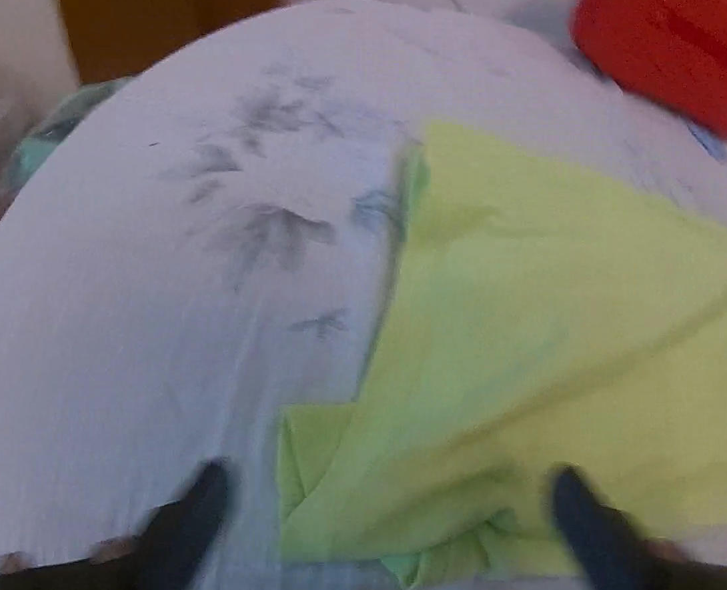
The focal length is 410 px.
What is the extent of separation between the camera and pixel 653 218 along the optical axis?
9.58 inches

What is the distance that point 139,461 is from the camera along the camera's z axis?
14.5cm

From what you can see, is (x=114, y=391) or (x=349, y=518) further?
(x=114, y=391)

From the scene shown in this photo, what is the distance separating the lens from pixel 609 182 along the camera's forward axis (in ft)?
0.856

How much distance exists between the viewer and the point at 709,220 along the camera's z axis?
26.6cm

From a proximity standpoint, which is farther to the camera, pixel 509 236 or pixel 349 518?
pixel 509 236

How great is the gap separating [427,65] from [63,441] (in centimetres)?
40.3

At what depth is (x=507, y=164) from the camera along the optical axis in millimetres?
248

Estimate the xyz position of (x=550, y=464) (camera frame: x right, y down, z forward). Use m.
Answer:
(0.078, 0.068, 0.148)

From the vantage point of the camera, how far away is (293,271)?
0.659 feet

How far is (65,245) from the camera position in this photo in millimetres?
210

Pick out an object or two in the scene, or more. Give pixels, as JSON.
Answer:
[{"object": "red bag", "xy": [682, 28]}]

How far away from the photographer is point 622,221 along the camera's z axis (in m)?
0.234

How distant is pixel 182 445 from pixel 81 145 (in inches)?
11.02

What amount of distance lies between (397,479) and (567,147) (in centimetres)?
28.4

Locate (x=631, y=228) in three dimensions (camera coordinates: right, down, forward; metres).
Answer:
(0.176, -0.051, 0.231)

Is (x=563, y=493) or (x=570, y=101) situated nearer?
(x=563, y=493)

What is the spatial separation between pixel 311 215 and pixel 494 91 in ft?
0.757
